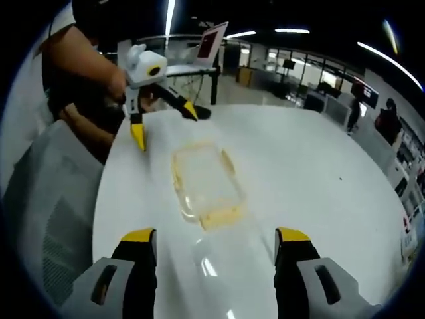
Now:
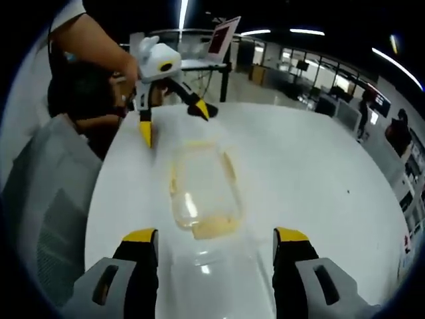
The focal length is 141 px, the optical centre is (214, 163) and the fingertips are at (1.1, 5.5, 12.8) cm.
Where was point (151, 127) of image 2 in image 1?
[143, 129]
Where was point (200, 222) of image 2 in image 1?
[206, 214]
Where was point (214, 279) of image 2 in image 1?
[220, 267]
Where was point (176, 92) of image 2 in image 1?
[164, 98]
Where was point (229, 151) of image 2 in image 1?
[227, 149]
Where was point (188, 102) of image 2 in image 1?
[177, 107]
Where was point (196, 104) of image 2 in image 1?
[184, 106]
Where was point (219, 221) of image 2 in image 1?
[223, 211]
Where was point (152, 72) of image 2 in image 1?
[141, 77]
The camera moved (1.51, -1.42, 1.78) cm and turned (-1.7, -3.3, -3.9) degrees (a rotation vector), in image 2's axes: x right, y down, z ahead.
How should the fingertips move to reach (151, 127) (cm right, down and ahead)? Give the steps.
In image 1: (143, 129)
Lens distortion: too large to triangulate
Depth ≈ 23.7 cm
Right of the camera ≈ -11.9 cm
Down from the camera ≈ -6.7 cm
From the fingertips = (right, down, depth) - fingertips = (-11.9, -6.7, 23.7) - (1.1, 5.5, 12.8) = (-13.0, -12.2, 10.9) cm
Between the fingers? no
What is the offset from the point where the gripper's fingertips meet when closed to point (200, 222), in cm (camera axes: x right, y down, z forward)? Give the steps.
In image 1: (206, 214)
Lens distortion: too large to triangulate
Depth ≈ 18.9 cm
Right of the camera ≈ -2.1 cm
Down from the camera ≈ 8.6 cm
From the fingertips = (right, down, depth) - fingertips = (-2.1, 8.6, 18.9) - (1.1, 5.5, 12.8) = (-3.2, 3.1, 6.1) cm
Between the fingers? no
